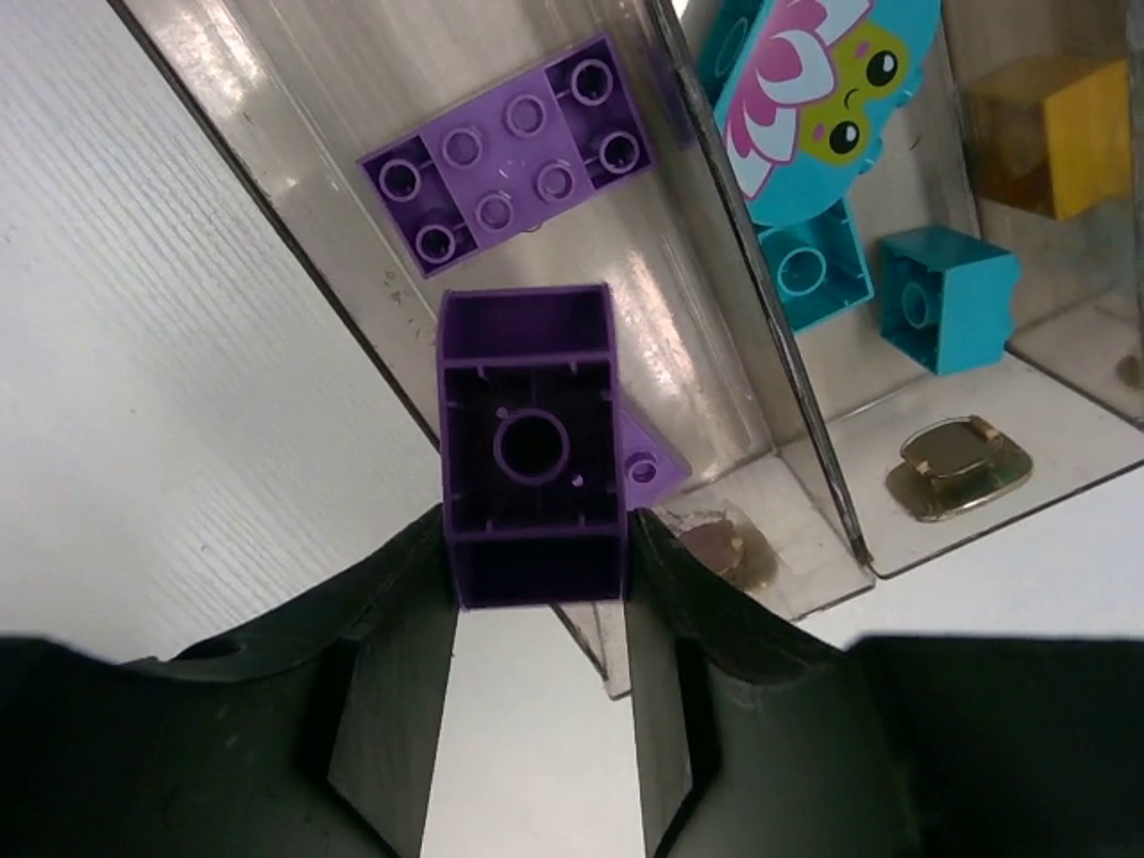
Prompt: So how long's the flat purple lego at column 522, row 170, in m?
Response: Tip to tip, the flat purple lego at column 522, row 170 measures about 0.062m.

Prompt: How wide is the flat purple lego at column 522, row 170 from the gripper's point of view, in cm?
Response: The real-world width of the flat purple lego at column 522, row 170 is close to 3.1cm.

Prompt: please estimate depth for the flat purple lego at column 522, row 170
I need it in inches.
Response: The camera is separated from the flat purple lego at column 522, row 170 by 6.3in.

